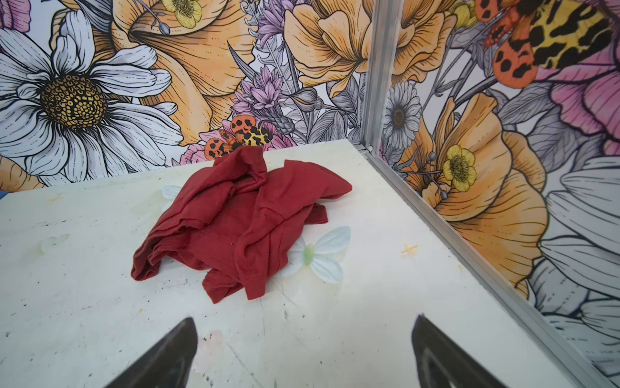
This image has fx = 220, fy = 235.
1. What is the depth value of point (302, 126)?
50.1 cm.
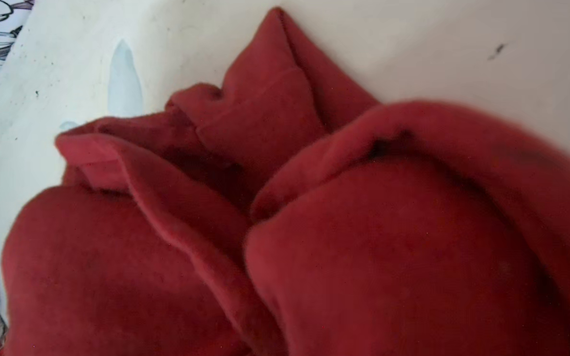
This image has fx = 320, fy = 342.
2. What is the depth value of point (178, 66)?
15.7 cm.
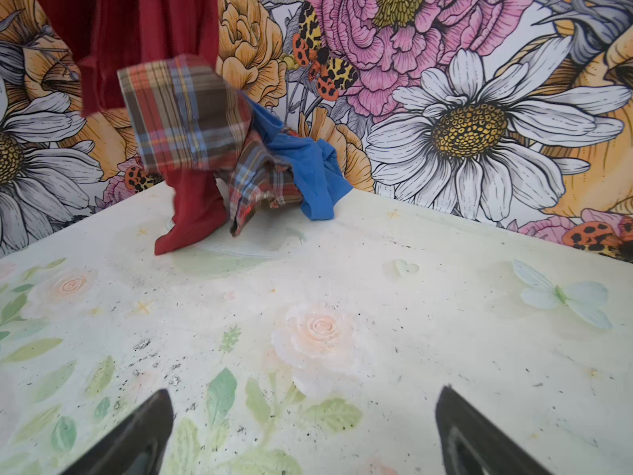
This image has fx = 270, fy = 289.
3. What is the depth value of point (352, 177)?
61.0 cm.
